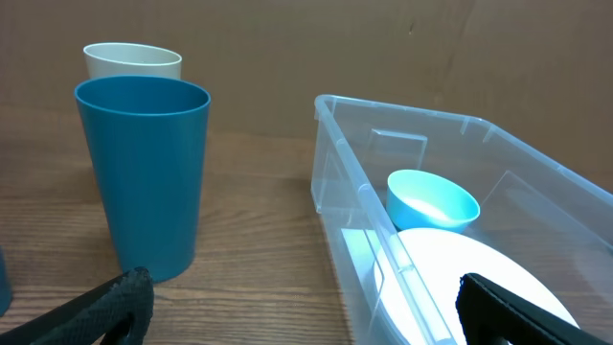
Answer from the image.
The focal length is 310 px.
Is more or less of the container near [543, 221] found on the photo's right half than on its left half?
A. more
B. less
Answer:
A.
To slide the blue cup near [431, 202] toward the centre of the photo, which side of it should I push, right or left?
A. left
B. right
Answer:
B.
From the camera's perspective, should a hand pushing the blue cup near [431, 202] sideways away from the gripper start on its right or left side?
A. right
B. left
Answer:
B.
